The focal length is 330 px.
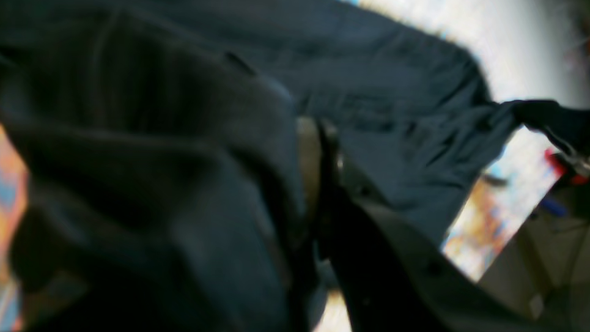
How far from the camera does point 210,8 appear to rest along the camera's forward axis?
262 millimetres

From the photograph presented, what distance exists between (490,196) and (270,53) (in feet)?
1.222

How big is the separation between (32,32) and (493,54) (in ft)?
2.280

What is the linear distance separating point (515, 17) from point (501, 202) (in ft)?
1.713

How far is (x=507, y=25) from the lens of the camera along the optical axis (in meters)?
0.702

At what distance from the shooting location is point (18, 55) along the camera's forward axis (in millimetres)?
167

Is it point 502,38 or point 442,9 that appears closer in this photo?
point 442,9

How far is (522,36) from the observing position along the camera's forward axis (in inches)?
29.34

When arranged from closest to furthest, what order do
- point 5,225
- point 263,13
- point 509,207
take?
point 5,225, point 263,13, point 509,207

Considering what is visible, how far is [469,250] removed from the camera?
15.35 inches

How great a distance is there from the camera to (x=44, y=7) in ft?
0.627

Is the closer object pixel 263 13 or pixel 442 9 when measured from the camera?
pixel 263 13

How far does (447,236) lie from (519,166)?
0.285 metres

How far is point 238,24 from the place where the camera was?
27.5cm

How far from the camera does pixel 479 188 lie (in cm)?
45.3

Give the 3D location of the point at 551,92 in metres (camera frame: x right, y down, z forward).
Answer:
(0.603, -0.174, 0.773)

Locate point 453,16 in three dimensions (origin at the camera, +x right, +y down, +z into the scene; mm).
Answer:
(270, -255, 562)

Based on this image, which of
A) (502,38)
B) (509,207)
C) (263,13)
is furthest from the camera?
(502,38)

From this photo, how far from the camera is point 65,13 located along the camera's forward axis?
0.644ft

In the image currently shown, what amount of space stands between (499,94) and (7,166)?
0.685 metres

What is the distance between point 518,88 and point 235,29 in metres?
0.630

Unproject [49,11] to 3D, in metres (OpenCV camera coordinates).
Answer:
(-0.144, -0.091, 0.192)

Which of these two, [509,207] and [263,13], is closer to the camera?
[263,13]
